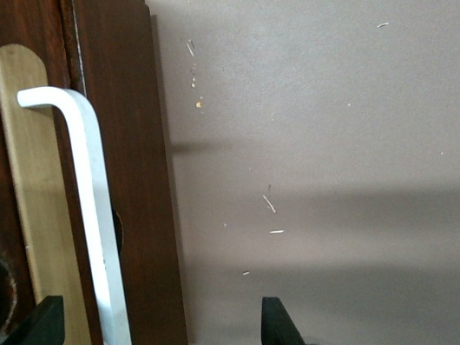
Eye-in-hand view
Distance and direction, both horizontal and vertical, from the gripper's aim to the white handle? Report lengths in centimetres. Answer in JSON. Positive means left and down.
Answer: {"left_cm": 3.4, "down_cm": -9.1}
